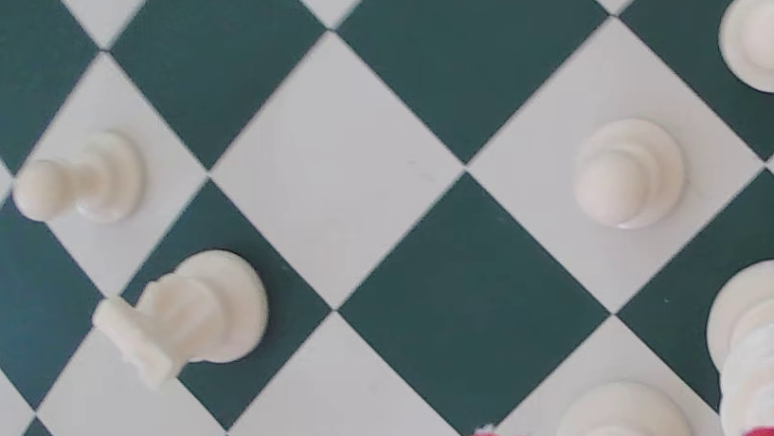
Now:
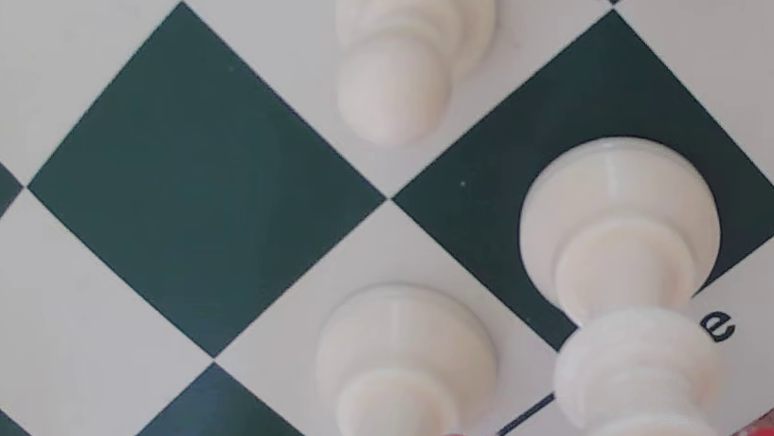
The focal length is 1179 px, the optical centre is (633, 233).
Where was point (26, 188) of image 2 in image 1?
[335, 311]
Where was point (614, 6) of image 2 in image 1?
[766, 164]
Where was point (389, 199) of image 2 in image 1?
[614, 314]
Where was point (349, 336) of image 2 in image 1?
[585, 417]
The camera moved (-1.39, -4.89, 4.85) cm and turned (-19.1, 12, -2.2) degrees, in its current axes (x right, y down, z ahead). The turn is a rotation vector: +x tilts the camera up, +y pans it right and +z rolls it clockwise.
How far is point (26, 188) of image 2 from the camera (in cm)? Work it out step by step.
Same point in image 1: (335, 311)
Lens distortion: too large to triangulate
Depth ≈ 13.6 cm
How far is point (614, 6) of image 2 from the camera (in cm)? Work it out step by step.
Same point in image 1: (766, 164)
Lens distortion: small
Corrected for the turn = (766, 164) rotated by (19.1, -12, 2.2) degrees = (527, -254)
Shift in y = -254 - 6 = -260 px
Pixels from centre = -254 - 233 = -487 px
Depth = (focal length * move down - pixels from centre * move ahead) / shift = (1179 * (-4.89) - (-487) * 4.85) / (-260) = (-5765.31 - (-2361.95)) / (-260) = -3403.36 / (-260) = 13.1 cm
